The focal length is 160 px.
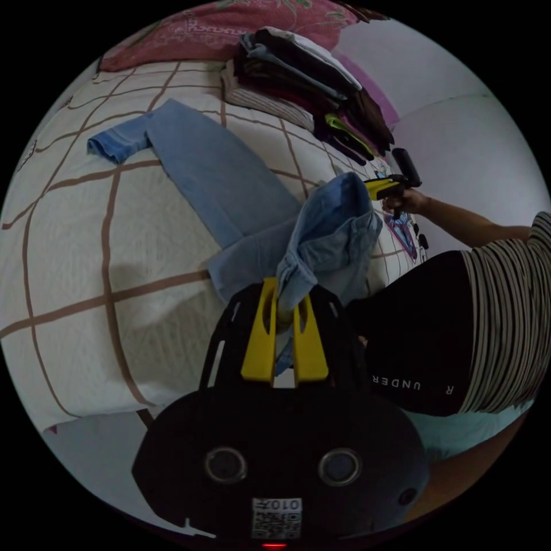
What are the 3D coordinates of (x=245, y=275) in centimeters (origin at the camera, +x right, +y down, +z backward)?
(-5.1, -0.9, -25.1)

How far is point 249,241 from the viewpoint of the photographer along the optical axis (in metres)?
0.260

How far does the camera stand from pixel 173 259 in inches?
7.84

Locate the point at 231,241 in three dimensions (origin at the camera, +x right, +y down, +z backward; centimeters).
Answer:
(-7.6, -6.4, -24.9)

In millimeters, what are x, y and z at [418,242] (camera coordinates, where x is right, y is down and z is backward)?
(1400, -386, -1211)

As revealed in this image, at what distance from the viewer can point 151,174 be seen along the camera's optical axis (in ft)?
0.597

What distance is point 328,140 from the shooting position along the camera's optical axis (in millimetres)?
486

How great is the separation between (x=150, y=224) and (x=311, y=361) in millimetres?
263

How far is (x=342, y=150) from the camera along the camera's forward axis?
55.9cm

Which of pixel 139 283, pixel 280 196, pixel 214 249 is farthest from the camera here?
pixel 280 196

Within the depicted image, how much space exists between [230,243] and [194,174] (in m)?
0.144

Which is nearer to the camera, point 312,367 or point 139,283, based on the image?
point 312,367

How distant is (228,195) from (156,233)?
5.34 inches

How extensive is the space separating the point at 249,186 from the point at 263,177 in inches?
1.78

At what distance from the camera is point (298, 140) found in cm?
40.5

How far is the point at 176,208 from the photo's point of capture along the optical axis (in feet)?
0.676

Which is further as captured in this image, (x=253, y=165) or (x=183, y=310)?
(x=253, y=165)

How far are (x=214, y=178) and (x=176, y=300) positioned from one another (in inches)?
8.52

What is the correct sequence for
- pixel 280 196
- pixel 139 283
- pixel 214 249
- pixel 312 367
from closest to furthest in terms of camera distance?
pixel 312 367 → pixel 139 283 → pixel 214 249 → pixel 280 196

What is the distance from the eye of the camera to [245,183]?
271 mm

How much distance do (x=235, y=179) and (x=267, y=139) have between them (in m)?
0.208

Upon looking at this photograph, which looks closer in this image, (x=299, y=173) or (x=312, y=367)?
(x=312, y=367)

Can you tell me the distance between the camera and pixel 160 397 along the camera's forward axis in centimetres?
16.1
